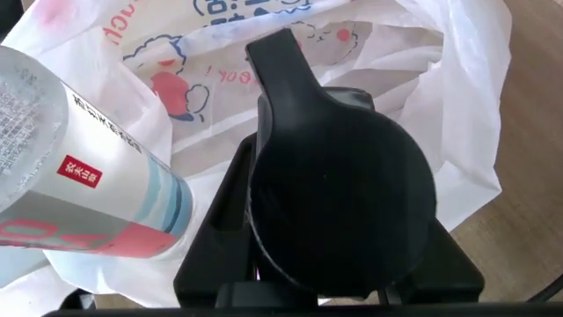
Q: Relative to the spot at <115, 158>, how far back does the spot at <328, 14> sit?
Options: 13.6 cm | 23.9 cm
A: 13.6 cm
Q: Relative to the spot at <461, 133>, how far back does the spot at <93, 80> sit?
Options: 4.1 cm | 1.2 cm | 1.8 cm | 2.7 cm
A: 4.1 cm
